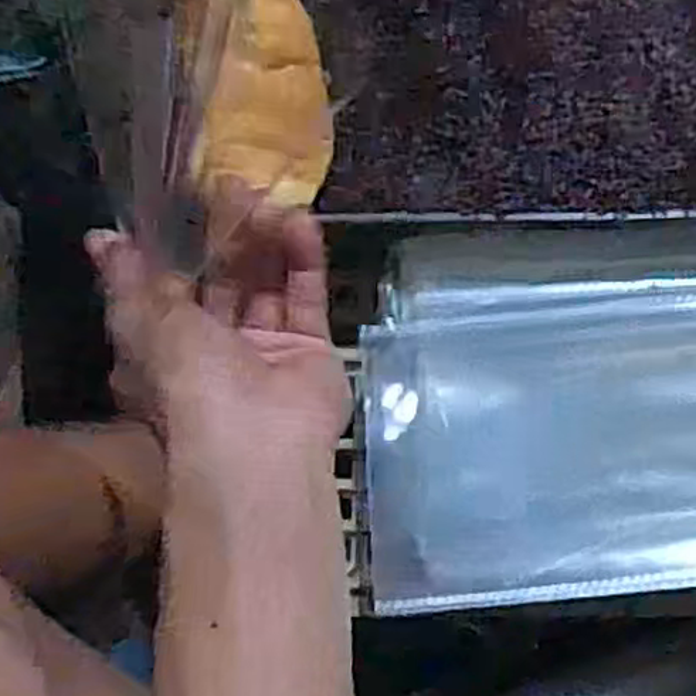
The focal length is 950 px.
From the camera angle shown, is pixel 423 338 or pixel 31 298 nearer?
pixel 423 338

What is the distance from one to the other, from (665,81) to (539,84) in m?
0.064

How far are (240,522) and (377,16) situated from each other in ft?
0.969

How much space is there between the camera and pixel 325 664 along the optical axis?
308mm

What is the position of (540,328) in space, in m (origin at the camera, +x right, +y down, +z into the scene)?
(0.104, -0.011, 0.495)

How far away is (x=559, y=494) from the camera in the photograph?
47.8cm

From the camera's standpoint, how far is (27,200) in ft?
1.917

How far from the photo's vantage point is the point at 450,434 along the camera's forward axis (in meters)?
0.488

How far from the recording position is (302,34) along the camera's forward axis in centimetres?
49.7

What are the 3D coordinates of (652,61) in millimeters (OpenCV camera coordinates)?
(155, -146, 459)

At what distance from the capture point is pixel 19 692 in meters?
0.365

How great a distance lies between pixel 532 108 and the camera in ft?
1.534

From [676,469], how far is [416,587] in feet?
0.474

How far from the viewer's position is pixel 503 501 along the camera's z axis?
1.573 feet

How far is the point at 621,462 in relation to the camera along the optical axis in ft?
1.560

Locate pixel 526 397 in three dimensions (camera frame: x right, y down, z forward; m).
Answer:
(0.095, 0.026, 0.490)

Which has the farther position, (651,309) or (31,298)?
(31,298)

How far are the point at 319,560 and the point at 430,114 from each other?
0.259 m

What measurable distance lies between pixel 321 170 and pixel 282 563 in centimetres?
24.9
